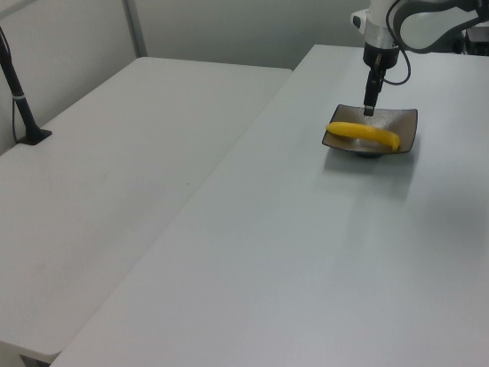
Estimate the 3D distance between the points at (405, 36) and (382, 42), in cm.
13.0
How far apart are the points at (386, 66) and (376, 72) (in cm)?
2.5
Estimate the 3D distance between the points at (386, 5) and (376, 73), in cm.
16.0
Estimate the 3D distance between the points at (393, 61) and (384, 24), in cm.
10.1
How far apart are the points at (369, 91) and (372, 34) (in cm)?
12.1
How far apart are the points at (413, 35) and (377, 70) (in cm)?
19.9
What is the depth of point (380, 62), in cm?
115.2
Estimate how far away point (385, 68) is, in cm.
116.2
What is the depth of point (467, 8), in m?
0.920
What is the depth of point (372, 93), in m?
1.170
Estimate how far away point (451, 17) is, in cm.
93.7
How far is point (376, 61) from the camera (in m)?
1.153
